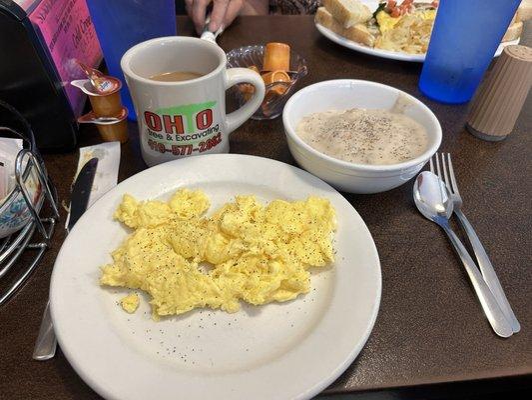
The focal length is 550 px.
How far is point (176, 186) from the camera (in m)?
0.452
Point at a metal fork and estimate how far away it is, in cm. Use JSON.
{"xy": [474, 237], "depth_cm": 43.8}
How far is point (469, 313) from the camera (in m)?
0.394
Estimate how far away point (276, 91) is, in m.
0.533
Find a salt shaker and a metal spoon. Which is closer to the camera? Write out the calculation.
Salt shaker: at (502, 95), depth ≈ 50.5 cm
Metal spoon: at (441, 215), depth ≈ 45.4 cm
Comparison: 45.4 < 50.5
Closer to the camera: metal spoon
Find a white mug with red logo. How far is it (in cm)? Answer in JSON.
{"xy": [185, 100], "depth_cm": 42.9}
